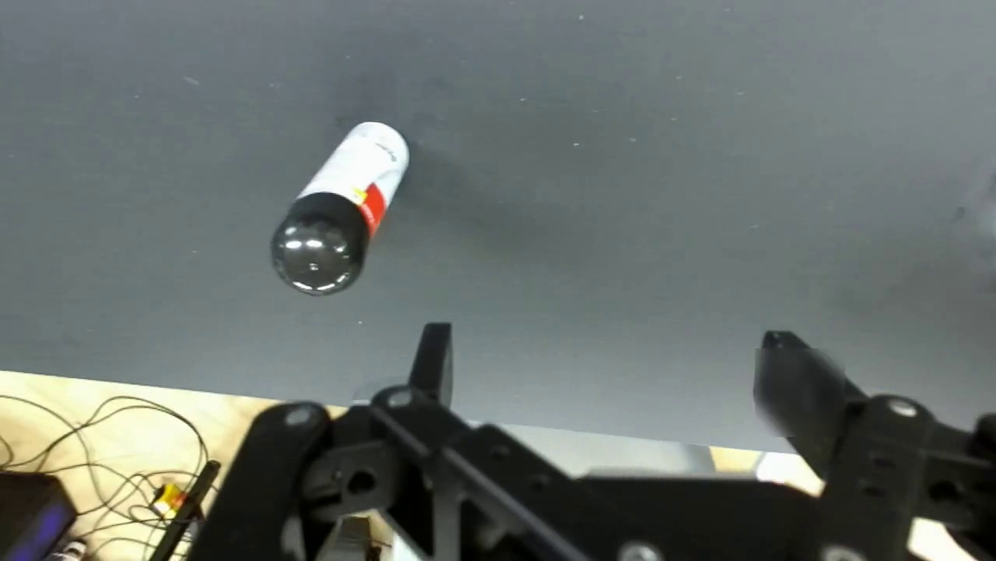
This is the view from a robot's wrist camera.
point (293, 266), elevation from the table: 0.189 m
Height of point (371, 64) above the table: 0.000 m
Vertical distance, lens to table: 0.452 m
